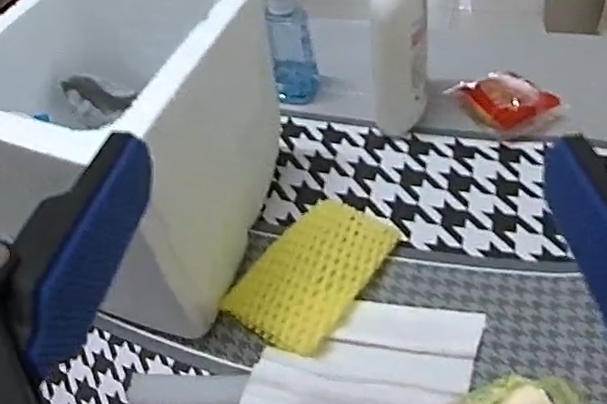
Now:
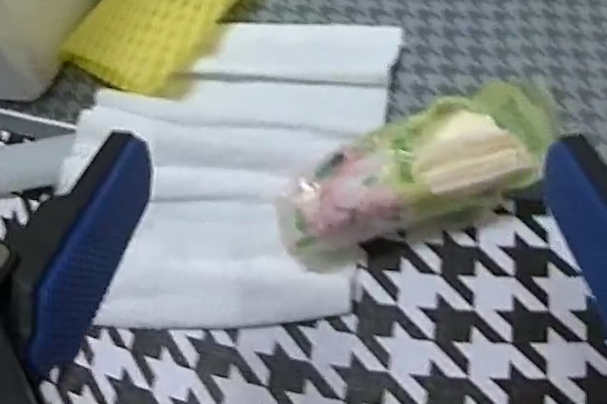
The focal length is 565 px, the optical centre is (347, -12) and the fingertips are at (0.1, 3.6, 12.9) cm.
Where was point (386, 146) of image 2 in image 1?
out of view
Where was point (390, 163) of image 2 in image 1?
out of view
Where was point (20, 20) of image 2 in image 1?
[193, 280]
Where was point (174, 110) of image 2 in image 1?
[321, 368]
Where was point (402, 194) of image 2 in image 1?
out of view
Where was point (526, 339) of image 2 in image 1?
out of view
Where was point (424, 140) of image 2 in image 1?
out of view
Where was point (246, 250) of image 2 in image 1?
out of view
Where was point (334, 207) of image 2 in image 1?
out of view
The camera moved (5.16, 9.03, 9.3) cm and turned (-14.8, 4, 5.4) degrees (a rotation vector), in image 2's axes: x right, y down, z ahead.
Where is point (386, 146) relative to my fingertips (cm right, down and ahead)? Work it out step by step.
In image 1: out of view, so can't triangulate
Estimated depth ≈ 16.4 cm
Right of the camera = (x − centre x) × depth / focal length = (386 − 347) × 16.4 / 565 = 1.1 cm
Down from the camera = (y − centre y) × depth / focal length = (146 − (-12)) × 16.4 / 565 = 4.6 cm
Offset = (right, down, depth) − fingertips = (1.1, 4.6, 16.4) − (0.1, 3.6, 12.9) = (1.0, 1.0, 3.5) cm
Between the fingers? no
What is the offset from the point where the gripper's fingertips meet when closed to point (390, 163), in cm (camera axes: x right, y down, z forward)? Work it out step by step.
In image 1: out of view, so can't triangulate
Estimated depth ≈ 15.9 cm
Right of the camera ≈ 1.3 cm
Down from the camera ≈ 5.1 cm
Offset = (right, down, depth) − fingertips = (1.3, 5.1, 15.9) − (0.1, 3.6, 12.9) = (1.2, 1.5, 3.0) cm
Between the fingers? no
